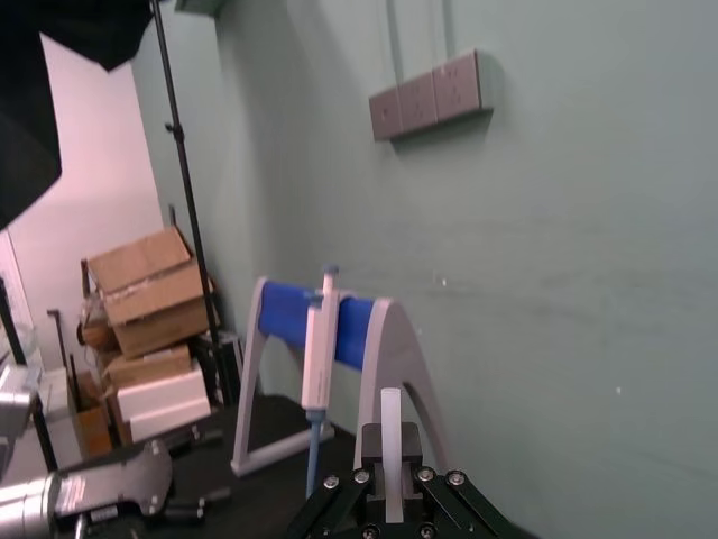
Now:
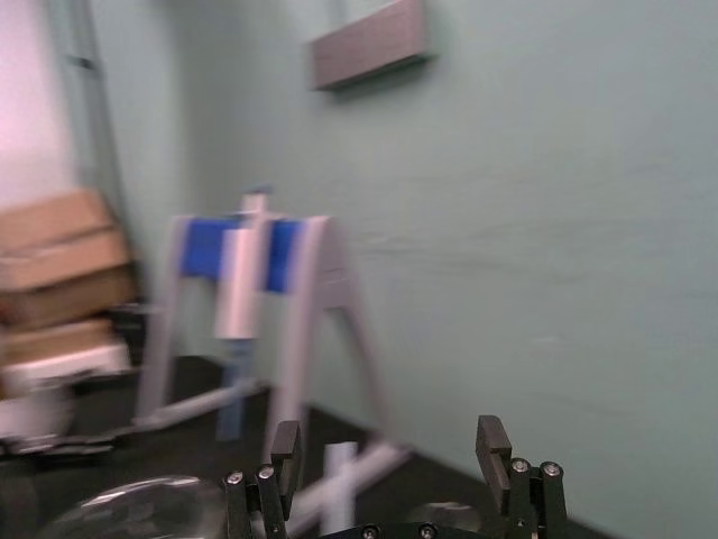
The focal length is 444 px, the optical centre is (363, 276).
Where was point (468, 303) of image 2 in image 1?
[533, 350]
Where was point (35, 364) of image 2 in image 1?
[126, 390]
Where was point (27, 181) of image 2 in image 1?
[118, 220]
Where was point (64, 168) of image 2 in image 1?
[149, 206]
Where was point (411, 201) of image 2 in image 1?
[472, 247]
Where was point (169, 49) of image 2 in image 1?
[240, 101]
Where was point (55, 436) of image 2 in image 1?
[158, 498]
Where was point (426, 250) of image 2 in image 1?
[489, 296]
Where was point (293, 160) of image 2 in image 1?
[356, 204]
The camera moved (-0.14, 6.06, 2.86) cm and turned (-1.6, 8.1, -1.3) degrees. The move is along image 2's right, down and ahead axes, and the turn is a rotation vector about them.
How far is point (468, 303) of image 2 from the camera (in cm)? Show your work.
In image 1: (533, 350)
Lens distortion: small
Without the rotation = (533, 350) rotated by (1.6, -8.1, 1.3) degrees = (462, 337)
Shift in y = 337 - 303 = 34 px
Pixels from centre = 337 - 276 = 61 px
Depth = (focal length * move down - pixels from centre * move ahead) / shift = (444 * 6.06 - 61 * 2.86) / 34 = (2690.64 - 174.46) / 34 = 2516.18 / 34 = 74.0 cm
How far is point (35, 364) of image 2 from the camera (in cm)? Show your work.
In image 1: (126, 390)
Lens distortion: small
Without the rotation = (126, 390) rotated by (1.6, -8.1, 1.3) degrees = (38, 380)
Shift in y = 380 - 364 = 16 px
Pixels from centre = 380 - 276 = 104 px
Depth = (focal length * move down - pixels from centre * move ahead) / shift = (444 * 6.06 - 104 * 2.86) / 16 = (2690.64 - 297.44) / 16 = 2393.2 / 16 = 149.6 cm
